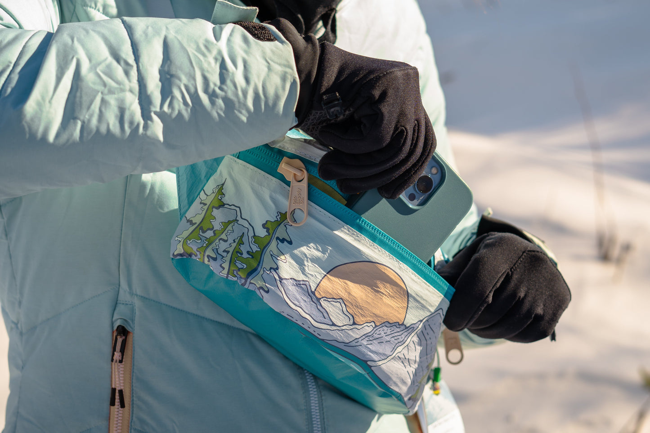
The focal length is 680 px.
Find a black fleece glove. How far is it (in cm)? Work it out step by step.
Location: (360, 115)
Edges: (281, 19), (413, 183)
Span in pixels = sqrt((413 - 281)^2 + (183 - 19)^2) = 211 px
Actual span ≈ 16.4 cm
Distance from the camera = focal length * actual span / span in pixels = 680 * 16.4 / 211 = 52.9 cm
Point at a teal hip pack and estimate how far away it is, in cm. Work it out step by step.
Location: (309, 275)
Edges: (179, 168), (428, 373)
Span in pixels = sqrt((428 - 179)^2 + (373 - 168)^2) = 323 px
Actual span ≈ 28.3 cm
Distance from the camera = focal length * actual span / span in pixels = 680 * 28.3 / 323 = 59.6 cm
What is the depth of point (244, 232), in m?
0.59
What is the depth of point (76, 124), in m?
0.47
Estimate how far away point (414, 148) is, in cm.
54.0
